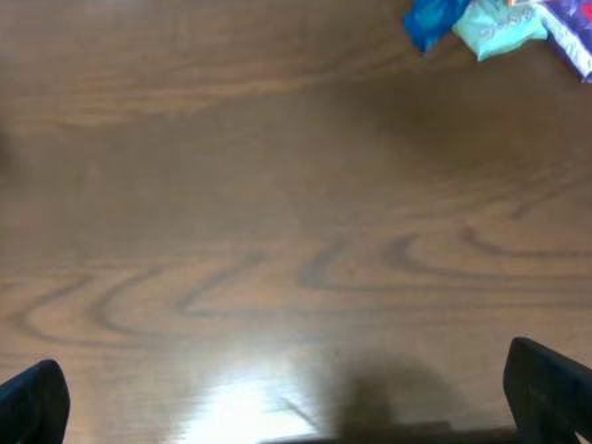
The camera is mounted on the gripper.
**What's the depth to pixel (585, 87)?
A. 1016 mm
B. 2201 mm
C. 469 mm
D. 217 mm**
C.

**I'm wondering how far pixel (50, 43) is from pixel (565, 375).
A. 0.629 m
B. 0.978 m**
A.

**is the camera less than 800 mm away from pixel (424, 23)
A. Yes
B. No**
A.

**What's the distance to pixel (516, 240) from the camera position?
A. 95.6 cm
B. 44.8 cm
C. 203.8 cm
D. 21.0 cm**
B.

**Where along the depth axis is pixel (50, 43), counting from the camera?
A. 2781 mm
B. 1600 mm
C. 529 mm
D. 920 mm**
C.

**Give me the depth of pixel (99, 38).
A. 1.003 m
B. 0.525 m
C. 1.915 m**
B.

